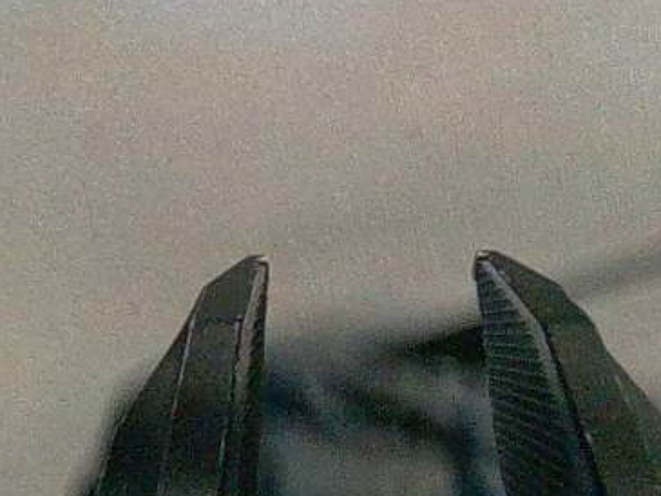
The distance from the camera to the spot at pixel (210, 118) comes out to 31 centimetres.
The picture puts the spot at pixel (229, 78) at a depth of 30 centimetres.
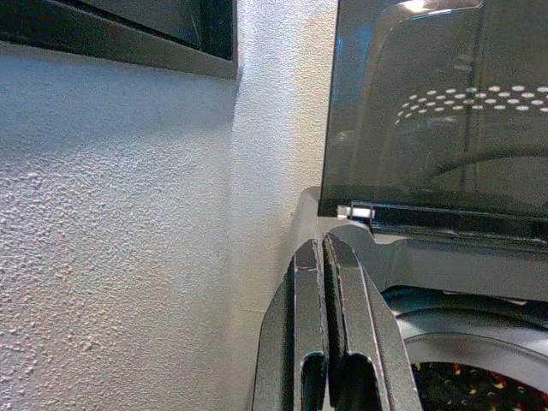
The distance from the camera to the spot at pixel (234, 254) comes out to 62 centimetres.
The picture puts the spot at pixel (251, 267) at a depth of 66 centimetres.
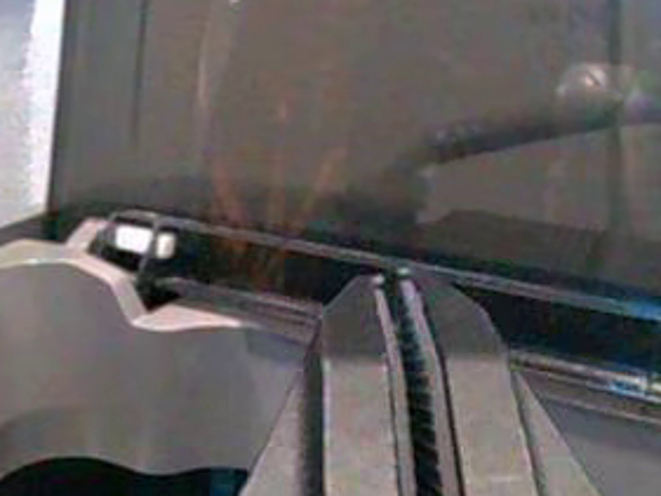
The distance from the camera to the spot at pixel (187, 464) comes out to 40 centimetres.
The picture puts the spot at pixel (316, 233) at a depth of 40 centimetres.
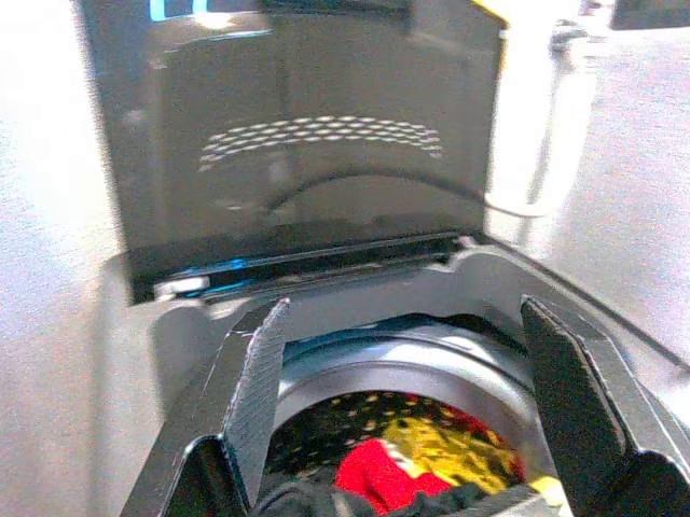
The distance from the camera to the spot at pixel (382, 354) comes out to 60 centimetres.
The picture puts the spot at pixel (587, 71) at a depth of 75 centimetres.
